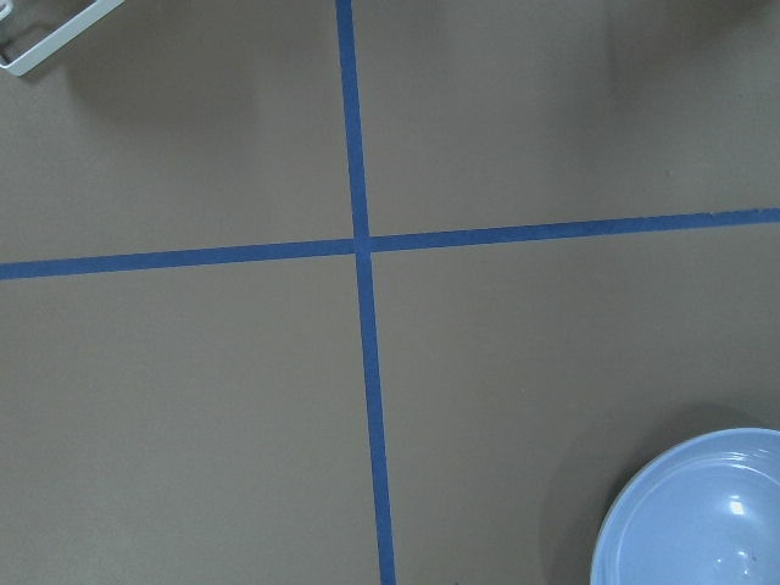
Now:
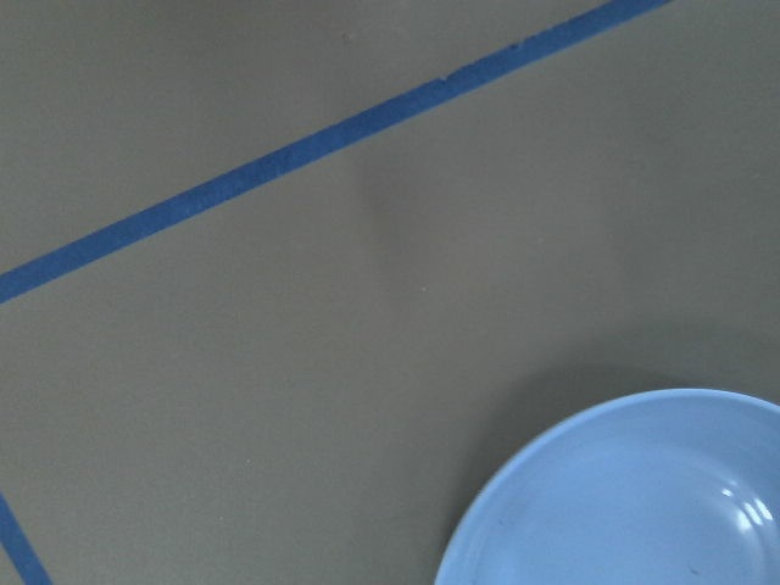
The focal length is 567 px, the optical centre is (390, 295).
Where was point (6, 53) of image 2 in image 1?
[484, 112]
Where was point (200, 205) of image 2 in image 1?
[553, 233]
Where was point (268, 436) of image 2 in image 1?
[536, 381]
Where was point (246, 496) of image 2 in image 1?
[509, 412]
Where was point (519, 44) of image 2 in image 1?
[760, 211]
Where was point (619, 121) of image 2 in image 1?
out of view
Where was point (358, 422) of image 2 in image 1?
[590, 393]
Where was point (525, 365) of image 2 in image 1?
[698, 396]
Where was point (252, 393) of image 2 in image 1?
[538, 352]
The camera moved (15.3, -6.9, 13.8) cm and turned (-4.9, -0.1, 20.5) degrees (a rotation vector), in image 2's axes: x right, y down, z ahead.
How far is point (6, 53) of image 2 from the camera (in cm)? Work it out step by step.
Match in image 1: (484, 112)
Lens distortion: small
With the camera's turn undone = (484, 112) rotated by (4.9, 0.1, -20.5) degrees = (407, 35)
Parallax in x = 407 − 6 = 401 px
Pixels from centre = 407 − 390 = 17 px
Depth = (focal length × move right − pixels from centre × move ahead) / parallax = (567 × 15.3 − 17 × 13.8) / 401 = (8675.1 − 234.6) / 401 = 8440.5 / 401 = 21.0 cm
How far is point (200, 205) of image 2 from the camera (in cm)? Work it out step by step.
Match in image 1: (553, 233)
Lens distortion: small
With the camera's turn undone = (553, 233) rotated by (4.9, 0.1, -20.5) degrees = (516, 130)
Parallax in x = 516 − 200 = 316 px
Pixels from centre = 516 − 390 = 126 px
Depth = (focal length × move right − pixels from centre × move ahead) / parallax = (567 × 15.3 − 126 × 13.8) / 316 = (8675.1 − 1738.8) / 316 = 6936.3 / 316 = 22.0 cm
